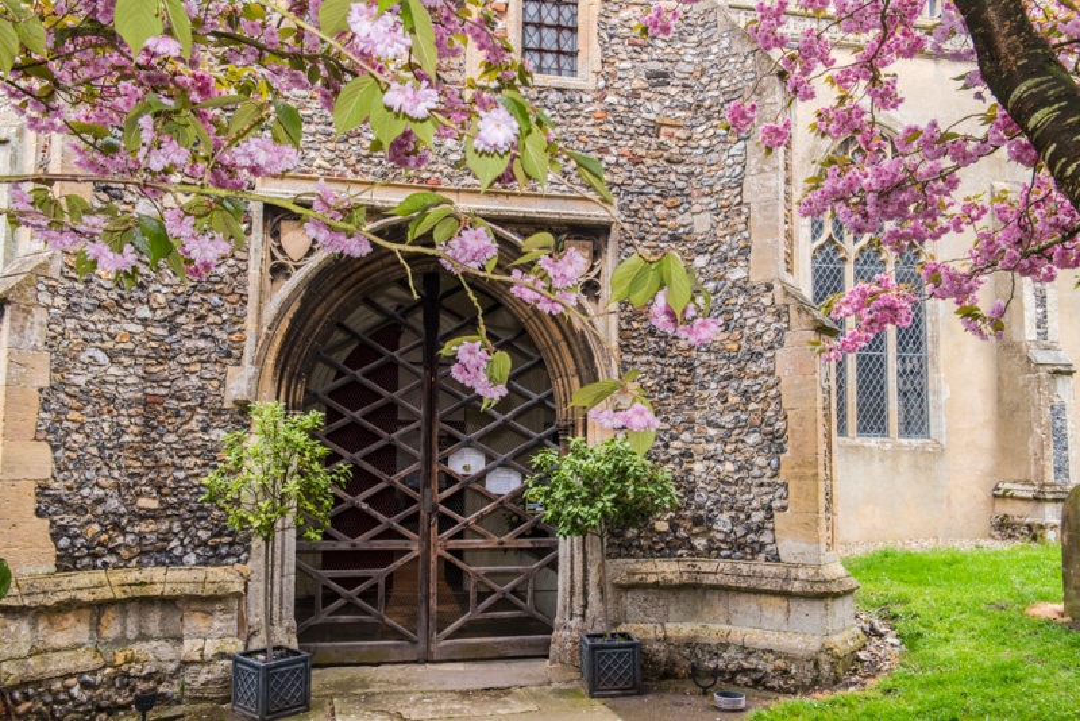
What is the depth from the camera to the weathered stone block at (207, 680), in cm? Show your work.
Opposite edges: (183, 679), (230, 679)
True span parallel to the image plane ≈ 32.5 cm
Apparent span = 230 - 183 = 47 px
Focal length ≈ 840 px
Distance from the camera = focal length · true span / apparent span = 840 · 32.5 / 47 = 580.9 cm
